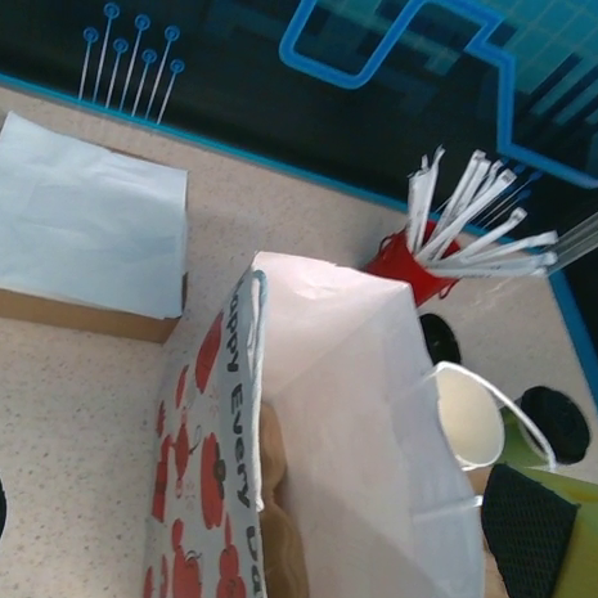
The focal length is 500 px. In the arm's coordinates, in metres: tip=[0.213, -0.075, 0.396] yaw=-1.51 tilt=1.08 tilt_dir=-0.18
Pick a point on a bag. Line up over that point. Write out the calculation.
Bag: at (311, 337)
Going straight down, the gripper lands at: (43, 584)
Offset right in the picture ~ 0.148 m
Offset up in the picture ~ 0.167 m
Picture right, in the arm's axes = (cos(yaw), sin(yaw)) = (cos(-1.51), sin(-1.51)) = (0.061, -0.998)
Picture up, in the arm's axes = (-sin(yaw), cos(yaw)) = (0.998, 0.061)
Move = offset right * picture right + offset up * picture up = 0.148 * (0.061, -0.998) + 0.167 * (0.998, 0.061) = (0.176, -0.138) m
New position = tip + move = (0.213, -0.075) + (0.176, -0.138) = (0.389, -0.213) m
Length of the move = sqrt(0.176**2 + (-0.138)**2) = 0.224 m
Lined up before the move (within 0.02 m)? 0.224 >= 0.02, so no
